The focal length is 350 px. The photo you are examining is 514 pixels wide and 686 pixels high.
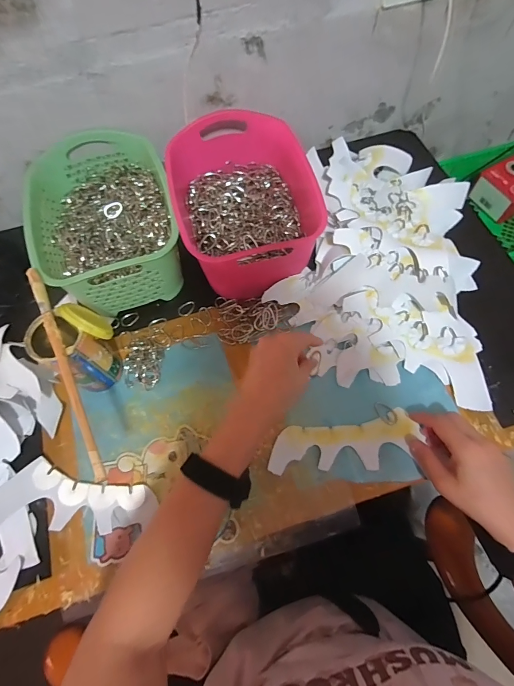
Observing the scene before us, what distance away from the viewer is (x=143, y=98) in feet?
1.731

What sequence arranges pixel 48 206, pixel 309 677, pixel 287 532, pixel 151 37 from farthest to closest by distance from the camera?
pixel 48 206
pixel 151 37
pixel 287 532
pixel 309 677

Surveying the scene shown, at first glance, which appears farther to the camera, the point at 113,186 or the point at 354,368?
the point at 113,186

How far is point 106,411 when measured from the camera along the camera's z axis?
48.7 cm

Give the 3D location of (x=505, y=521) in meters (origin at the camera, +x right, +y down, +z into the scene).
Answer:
(0.250, 0.179, 0.350)

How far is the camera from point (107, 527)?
16.64 inches

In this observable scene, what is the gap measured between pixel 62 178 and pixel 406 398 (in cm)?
62.5

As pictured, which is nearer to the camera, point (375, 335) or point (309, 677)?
point (309, 677)

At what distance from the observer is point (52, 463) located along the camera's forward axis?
0.456 meters

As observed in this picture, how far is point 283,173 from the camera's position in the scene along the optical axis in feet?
1.899

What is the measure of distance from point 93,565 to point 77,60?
635 millimetres

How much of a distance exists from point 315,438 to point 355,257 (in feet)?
0.871

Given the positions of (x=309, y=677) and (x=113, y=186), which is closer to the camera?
(x=309, y=677)

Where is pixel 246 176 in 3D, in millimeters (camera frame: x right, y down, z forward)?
(-17, -284, 602)

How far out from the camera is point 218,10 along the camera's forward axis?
1.526 feet

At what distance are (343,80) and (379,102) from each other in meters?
0.100

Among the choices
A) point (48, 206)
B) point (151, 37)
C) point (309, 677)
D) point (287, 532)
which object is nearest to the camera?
point (309, 677)

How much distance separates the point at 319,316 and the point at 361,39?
17.16 inches

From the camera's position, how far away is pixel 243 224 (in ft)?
1.935

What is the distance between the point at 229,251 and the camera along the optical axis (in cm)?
57.0

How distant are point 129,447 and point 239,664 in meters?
0.287

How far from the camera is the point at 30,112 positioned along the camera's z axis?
1.657 feet

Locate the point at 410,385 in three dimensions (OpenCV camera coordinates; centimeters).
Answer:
(21.1, 5.8, 48.2)
